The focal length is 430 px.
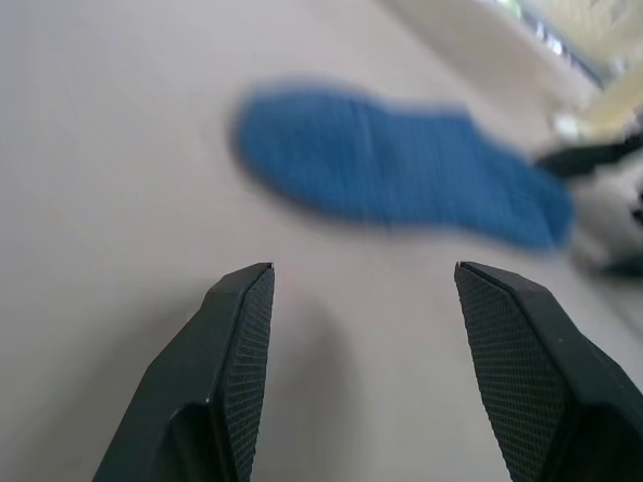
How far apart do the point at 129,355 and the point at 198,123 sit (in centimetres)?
8.2

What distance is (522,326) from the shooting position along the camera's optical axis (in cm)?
6.9

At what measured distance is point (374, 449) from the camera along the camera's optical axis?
0.323 feet

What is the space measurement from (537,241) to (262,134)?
0.450 feet

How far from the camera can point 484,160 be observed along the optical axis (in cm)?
21.8

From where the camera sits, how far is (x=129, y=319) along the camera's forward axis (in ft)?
0.289

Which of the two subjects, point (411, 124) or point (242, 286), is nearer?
point (242, 286)

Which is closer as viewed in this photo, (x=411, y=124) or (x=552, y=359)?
(x=552, y=359)

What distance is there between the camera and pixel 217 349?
6.7cm

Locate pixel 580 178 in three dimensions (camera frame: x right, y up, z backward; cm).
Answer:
(15.8, 3.8, -25.6)

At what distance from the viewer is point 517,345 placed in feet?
0.231

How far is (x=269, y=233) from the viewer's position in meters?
0.124

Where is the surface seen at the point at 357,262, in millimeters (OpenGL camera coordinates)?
(11, -7, -134)

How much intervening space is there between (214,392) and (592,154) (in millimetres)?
263

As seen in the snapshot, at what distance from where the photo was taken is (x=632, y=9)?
254 mm

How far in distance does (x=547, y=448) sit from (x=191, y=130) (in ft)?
0.405

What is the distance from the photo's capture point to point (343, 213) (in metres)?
0.144

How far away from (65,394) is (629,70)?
0.438 metres

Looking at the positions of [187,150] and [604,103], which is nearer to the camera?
[187,150]

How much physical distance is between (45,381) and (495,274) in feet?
0.293

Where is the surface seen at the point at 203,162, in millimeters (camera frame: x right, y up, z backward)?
(-36, 24, -130)

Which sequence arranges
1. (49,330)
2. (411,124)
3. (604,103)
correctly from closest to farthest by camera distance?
(49,330), (411,124), (604,103)

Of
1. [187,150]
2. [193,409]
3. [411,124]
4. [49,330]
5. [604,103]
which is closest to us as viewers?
[193,409]
